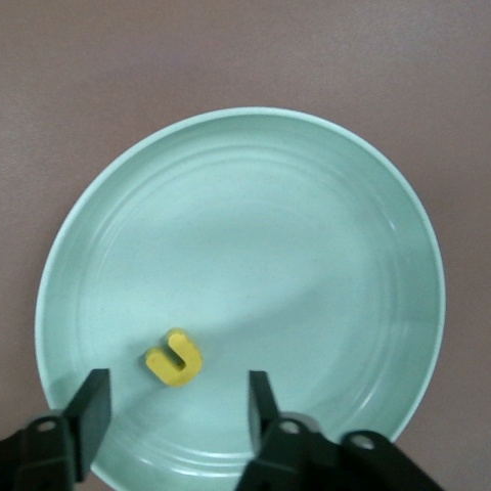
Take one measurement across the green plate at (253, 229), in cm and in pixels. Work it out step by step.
Actual size ≈ 19.4 cm
Edge pixels: (38, 357), (432, 234)
Apparent size = √((432 − 38)² + (357 − 234)²) = 413 px
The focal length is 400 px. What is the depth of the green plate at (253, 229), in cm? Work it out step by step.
Depth = focal length × actual size ÷ apparent size = 400 × 19.4 ÷ 413 = 18.8 cm
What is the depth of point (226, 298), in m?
0.202
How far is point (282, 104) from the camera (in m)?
0.202
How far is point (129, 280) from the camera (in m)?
0.190
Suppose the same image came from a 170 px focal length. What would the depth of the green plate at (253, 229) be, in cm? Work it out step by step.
Depth = focal length × actual size ÷ apparent size = 170 × 19.4 ÷ 413 = 8.0 cm
